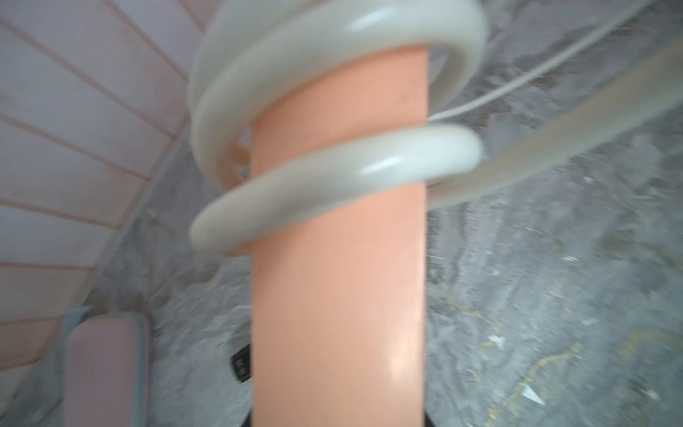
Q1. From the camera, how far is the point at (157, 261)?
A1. 30.0 cm

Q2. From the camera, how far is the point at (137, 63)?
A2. 27.1 cm

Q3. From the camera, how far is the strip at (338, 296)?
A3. 5.3 cm

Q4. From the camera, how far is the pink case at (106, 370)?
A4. 24.4 cm

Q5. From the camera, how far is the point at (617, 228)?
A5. 22.9 cm

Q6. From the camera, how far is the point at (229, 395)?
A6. 25.6 cm

